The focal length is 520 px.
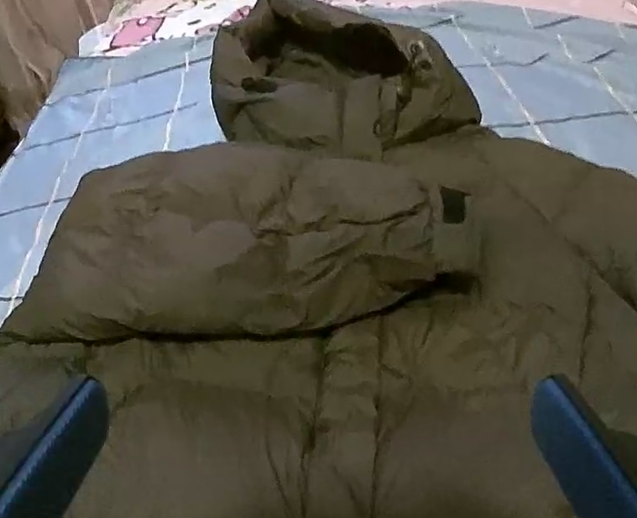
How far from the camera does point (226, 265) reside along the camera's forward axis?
0.374 m

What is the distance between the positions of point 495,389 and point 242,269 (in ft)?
0.664

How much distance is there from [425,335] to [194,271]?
7.09 inches

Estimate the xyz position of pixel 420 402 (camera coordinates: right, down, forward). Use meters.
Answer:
(0.071, 0.101, 0.349)

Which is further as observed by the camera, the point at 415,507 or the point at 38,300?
the point at 38,300

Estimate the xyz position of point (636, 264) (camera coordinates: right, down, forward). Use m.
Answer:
(0.264, 0.008, 0.372)

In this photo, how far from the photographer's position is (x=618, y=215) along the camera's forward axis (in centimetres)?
42.2

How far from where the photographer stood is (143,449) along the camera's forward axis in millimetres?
317

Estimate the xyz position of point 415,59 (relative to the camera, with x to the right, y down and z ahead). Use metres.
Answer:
(0.101, -0.206, 0.503)

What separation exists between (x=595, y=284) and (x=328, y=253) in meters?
0.222

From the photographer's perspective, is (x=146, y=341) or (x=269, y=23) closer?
(x=146, y=341)

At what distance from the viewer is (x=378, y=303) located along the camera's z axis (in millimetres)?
389

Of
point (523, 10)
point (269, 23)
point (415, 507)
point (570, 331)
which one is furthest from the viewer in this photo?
point (523, 10)

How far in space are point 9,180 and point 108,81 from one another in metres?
0.277

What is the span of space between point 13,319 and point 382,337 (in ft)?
1.012

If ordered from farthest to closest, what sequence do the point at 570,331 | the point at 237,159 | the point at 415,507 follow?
the point at 237,159 > the point at 570,331 > the point at 415,507

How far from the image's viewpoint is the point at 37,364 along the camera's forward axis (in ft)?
1.199

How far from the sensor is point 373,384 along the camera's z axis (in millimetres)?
361

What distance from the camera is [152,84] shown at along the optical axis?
795mm

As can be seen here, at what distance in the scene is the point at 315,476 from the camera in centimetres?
31.0

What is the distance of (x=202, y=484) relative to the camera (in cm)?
29.9

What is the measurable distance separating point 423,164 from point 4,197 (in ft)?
1.879

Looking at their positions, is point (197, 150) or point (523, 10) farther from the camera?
point (523, 10)
